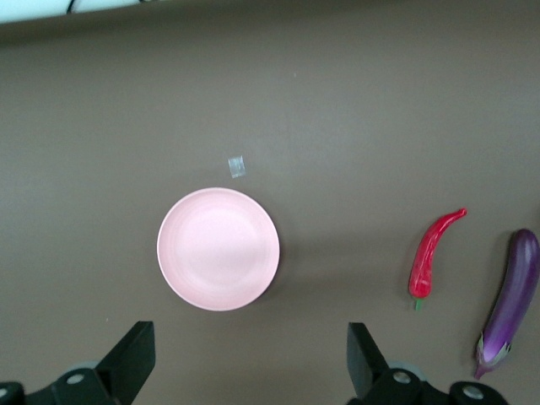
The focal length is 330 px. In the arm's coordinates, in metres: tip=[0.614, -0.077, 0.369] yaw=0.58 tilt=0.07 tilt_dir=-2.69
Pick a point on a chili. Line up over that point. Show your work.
Chili: pixel (423, 268)
Going straight down, the gripper lands at: (281, 225)
Offset right in the image ≈ 0.220 m
Offset up in the image ≈ -0.066 m
Image right, in the arm's axes = (cos(yaw), sin(yaw)) = (cos(0.58), sin(0.58)) = (0.836, 0.548)
Image up, in the arm's axes = (-sin(yaw), cos(yaw)) = (-0.548, 0.836)
Move = offset right · image right + offset up · image up = 0.220 · (0.836, 0.548) + (-0.066) · (-0.548, 0.836) = (0.220, 0.065) m
New position = tip + move = (0.614, -0.077) + (0.220, 0.065) = (0.834, -0.012) m
Distance to move = √(0.220² + 0.065²) = 0.229 m
Lined up before the move (within 0.02 m)? 0.229 ≥ 0.02, so no
